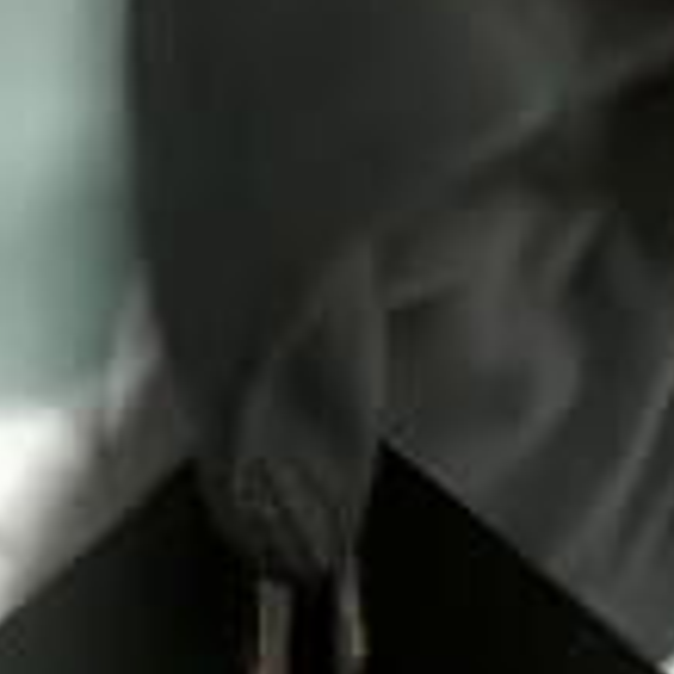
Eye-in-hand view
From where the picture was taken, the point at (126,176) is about 17.0 cm away.
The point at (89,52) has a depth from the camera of 15.9 cm.
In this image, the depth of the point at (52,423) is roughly 17.7 cm.
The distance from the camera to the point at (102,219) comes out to 17.0 cm.
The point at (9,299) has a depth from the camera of 16.5 cm.
